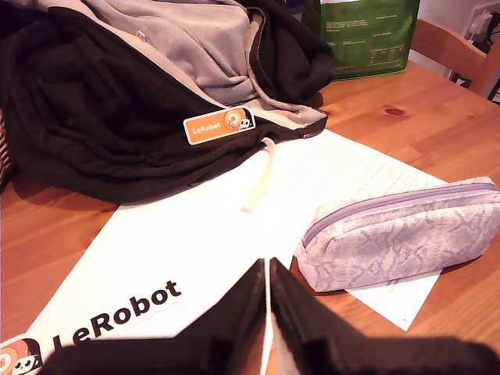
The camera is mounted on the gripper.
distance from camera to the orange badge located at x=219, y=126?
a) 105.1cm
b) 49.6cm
b
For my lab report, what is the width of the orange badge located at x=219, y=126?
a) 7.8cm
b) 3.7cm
b
